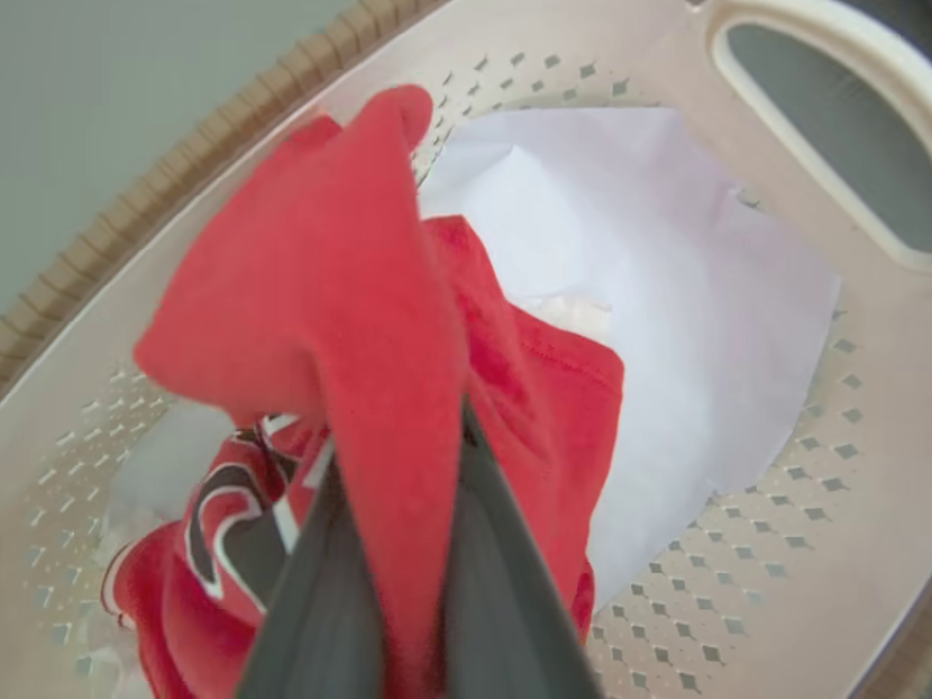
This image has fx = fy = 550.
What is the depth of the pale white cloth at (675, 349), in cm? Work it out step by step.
Actual span: about 17.5 cm
Opposite edges: (569, 109), (738, 489)
Apparent span = sqrt((738 - 569)^2 + (489 - 109)^2) = 416 px
Distance from the camera = focal length * actual span / apparent span = 550 * 17.5 / 416 = 23.1 cm
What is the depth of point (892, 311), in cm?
17.5
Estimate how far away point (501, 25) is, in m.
0.174
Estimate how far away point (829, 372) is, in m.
0.205
